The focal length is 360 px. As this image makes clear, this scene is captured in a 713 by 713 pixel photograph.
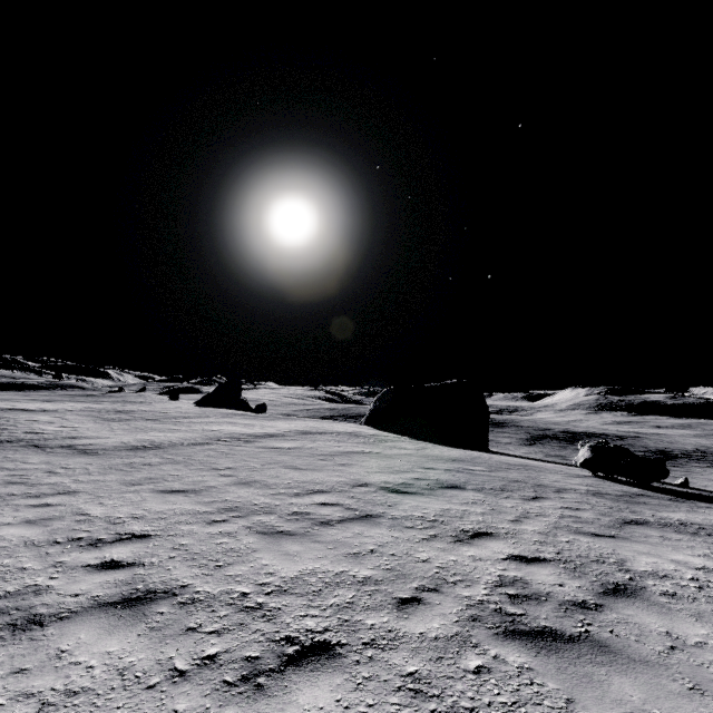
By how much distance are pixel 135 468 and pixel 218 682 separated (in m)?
10.4

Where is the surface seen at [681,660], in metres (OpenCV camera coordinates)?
(2.99, 2.79, 3.28)

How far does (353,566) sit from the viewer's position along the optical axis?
16.2 ft

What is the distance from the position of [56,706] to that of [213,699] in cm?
110

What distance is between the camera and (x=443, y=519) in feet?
23.3

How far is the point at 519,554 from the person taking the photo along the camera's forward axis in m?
5.52

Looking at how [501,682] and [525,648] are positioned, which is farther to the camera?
[525,648]

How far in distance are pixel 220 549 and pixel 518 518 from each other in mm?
5813

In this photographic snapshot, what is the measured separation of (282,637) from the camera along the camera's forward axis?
11.1 ft

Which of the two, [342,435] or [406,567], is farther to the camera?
[342,435]

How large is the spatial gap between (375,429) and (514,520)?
80.6ft

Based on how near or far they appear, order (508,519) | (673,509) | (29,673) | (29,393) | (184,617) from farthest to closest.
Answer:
(29,393), (673,509), (508,519), (184,617), (29,673)

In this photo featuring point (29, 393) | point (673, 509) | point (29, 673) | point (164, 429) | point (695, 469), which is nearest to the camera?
point (29, 673)

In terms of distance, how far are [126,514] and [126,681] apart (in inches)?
195

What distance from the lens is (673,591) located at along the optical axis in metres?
4.57

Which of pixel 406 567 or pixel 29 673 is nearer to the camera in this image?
pixel 29 673

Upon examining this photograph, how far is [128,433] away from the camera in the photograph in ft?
65.7

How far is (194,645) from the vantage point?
3260mm

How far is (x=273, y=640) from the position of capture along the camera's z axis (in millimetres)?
3359

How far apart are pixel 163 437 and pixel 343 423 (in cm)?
1747

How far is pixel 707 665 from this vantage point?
3.22 meters

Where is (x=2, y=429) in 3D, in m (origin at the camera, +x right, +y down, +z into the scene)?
(-20.09, 4.14, 20.25)

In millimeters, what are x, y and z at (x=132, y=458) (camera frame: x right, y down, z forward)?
(-8191, 3719, 13008)
